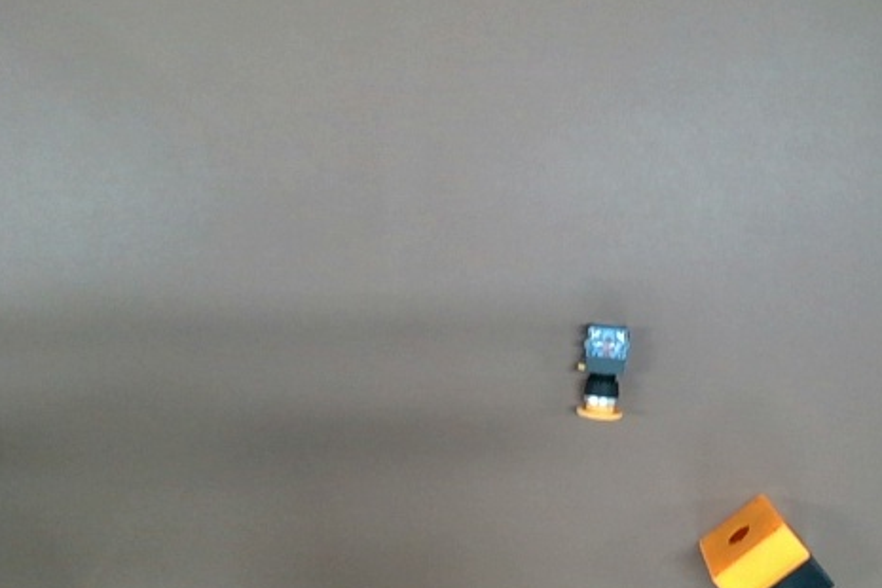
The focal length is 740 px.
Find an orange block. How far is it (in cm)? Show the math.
Pixel: (752, 551)
Edges: (714, 580), (787, 525)
Apparent size = sqrt((787 - 714)**2 + (580 - 525)**2) = 91 px
True size ~ 7.1 cm
Distance = focal length * true size / apparent size = 740 * 7.1 / 91 = 57.7 cm
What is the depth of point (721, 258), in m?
0.610
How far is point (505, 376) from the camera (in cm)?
63.8
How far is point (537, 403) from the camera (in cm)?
64.0
